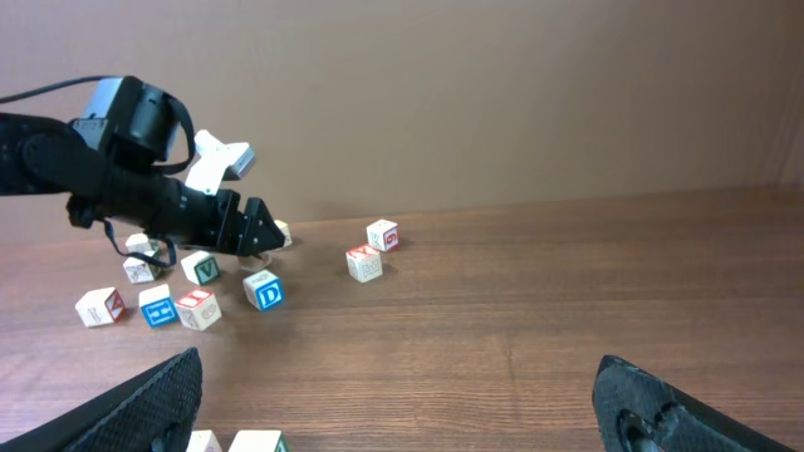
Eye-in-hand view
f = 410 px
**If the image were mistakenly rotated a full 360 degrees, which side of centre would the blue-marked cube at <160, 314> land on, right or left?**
left

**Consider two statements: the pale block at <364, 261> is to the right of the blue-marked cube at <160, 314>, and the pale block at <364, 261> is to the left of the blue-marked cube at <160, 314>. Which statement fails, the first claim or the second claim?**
the second claim

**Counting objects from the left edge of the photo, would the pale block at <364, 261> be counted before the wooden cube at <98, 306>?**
no

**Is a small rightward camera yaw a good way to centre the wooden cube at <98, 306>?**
no

